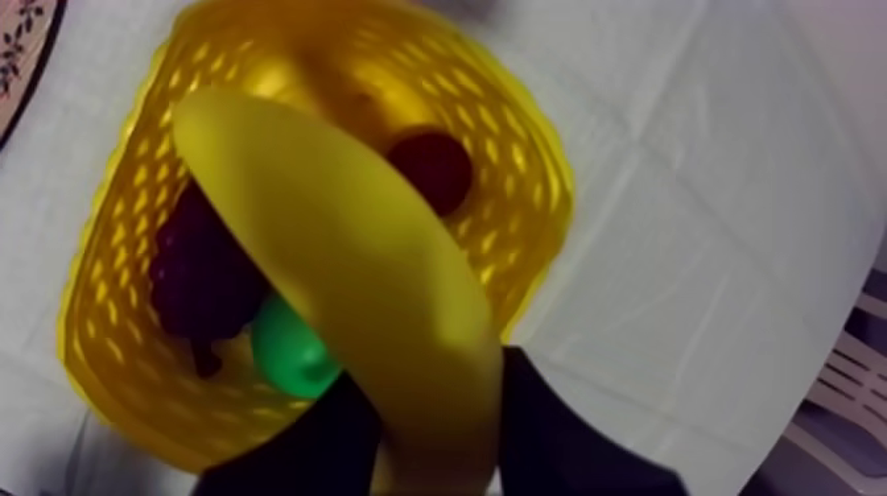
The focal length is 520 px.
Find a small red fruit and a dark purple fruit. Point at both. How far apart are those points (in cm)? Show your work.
Small red fruit: at (430, 166), depth: about 25.5 cm
Dark purple fruit: at (198, 277), depth: about 21.6 cm
Gap across the image: about 11.9 cm
Depth gap = 25.5 - 21.6 = 3.9 cm
Total distance = sqrt(gap across the image^2 + depth gap^2) = sqrt(11.9^2 + 3.9^2) = 12.5 cm
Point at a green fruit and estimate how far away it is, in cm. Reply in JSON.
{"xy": [293, 351], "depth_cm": 23.6}
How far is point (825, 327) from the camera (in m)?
0.498
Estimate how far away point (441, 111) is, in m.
0.272
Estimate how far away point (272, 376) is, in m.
0.242
